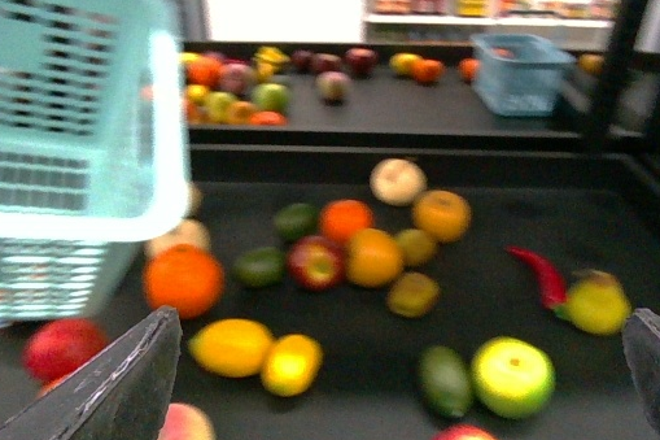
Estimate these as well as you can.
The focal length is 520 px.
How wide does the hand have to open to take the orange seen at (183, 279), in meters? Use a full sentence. Edge to edge, the orange seen at (183, 279) spans 0.103 meters.
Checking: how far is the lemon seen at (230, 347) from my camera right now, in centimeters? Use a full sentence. From where the picture was taken, the lemon seen at (230, 347) is about 59.9 centimeters away.
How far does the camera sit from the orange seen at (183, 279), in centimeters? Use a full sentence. The camera sees the orange seen at (183, 279) at a depth of 66.5 centimeters.
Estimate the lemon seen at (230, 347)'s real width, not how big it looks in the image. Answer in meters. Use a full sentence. To fit around the lemon seen at (230, 347), the fingers should spread 0.087 meters.
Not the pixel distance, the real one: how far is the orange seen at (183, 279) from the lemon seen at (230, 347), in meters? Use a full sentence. A straight line from the orange seen at (183, 279) to the lemon seen at (230, 347) would be 0.123 meters long.
